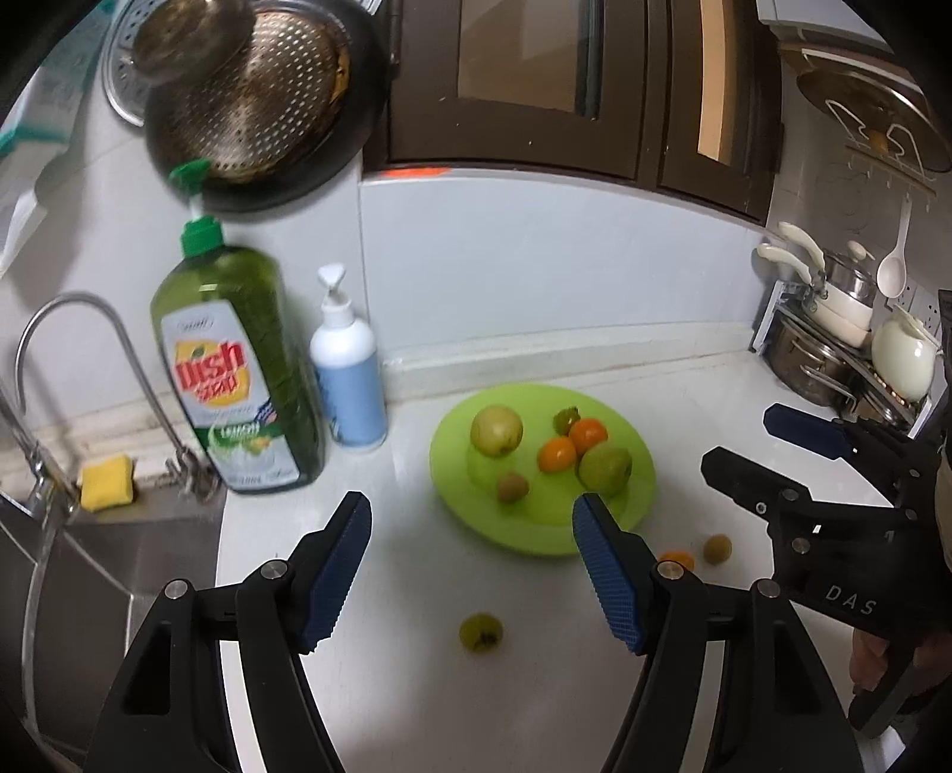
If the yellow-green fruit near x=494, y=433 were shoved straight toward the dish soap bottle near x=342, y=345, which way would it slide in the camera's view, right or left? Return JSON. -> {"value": "left"}
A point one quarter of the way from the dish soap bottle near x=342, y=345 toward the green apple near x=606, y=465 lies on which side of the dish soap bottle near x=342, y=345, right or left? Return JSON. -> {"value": "right"}
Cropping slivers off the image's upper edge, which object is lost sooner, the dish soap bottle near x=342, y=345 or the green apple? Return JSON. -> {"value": "the dish soap bottle"}
